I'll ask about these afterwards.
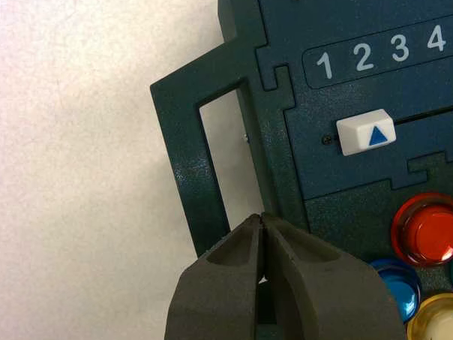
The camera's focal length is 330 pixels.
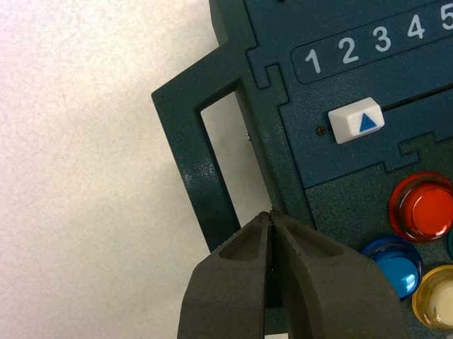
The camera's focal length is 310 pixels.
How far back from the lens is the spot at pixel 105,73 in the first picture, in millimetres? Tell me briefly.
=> Depth: 207 millimeters.
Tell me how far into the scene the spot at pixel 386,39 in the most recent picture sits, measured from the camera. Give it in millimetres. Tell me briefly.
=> Depth: 119 millimeters.
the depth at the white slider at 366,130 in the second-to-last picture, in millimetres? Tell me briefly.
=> Close to 114 millimeters.
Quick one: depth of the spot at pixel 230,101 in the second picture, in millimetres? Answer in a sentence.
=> It's 212 millimeters away.
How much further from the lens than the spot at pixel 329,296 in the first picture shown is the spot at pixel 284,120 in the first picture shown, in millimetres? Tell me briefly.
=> Just about 56 millimeters.
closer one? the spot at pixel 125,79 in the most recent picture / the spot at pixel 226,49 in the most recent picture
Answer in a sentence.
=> The spot at pixel 226,49 in the most recent picture is nearer.
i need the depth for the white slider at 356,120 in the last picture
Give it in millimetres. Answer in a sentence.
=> It's 116 millimeters away.
